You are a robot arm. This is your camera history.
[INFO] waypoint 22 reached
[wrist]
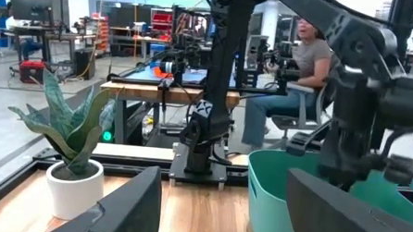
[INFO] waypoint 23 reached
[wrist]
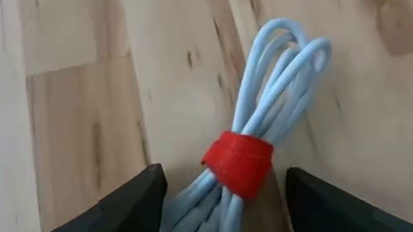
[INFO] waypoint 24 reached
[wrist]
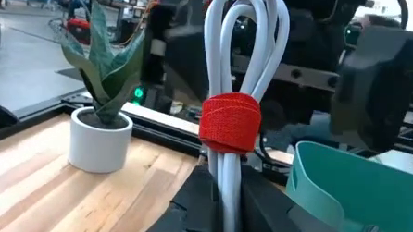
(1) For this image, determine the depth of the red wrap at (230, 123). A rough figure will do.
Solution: It's roughly 4 in from the lens.
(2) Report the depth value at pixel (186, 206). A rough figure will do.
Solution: 3 in from the camera.
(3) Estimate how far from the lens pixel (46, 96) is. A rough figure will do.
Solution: Looks like 110 in.
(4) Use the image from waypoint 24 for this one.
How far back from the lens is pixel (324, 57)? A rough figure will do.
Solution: Close to 7 in.
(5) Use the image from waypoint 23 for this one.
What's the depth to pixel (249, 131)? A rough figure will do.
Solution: Maybe 4 in.
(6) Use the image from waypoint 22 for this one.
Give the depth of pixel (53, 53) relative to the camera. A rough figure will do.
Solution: Somewhere near 213 in.
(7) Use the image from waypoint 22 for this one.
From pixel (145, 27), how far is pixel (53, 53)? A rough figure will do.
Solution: Around 70 in.
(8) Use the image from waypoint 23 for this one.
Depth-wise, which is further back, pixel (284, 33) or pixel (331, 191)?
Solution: I think pixel (284, 33).
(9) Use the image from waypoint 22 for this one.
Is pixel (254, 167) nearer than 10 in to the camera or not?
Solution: nope
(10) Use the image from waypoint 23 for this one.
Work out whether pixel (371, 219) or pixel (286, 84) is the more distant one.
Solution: Pixel (286, 84), it's more distant.
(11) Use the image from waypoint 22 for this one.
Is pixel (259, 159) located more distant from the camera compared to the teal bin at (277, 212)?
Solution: yep
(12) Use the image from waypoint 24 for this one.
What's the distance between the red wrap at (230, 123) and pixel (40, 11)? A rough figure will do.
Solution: Close to 259 in.
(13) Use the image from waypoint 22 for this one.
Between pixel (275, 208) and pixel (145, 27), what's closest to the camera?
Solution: Pixel (275, 208) is closer.
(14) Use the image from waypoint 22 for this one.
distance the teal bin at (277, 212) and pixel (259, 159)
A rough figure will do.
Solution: ~6 in
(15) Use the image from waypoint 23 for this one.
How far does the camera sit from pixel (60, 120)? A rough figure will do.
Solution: 4 in.
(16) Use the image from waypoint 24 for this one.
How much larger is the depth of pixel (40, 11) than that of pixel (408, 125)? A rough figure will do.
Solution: Estimated 212 in.
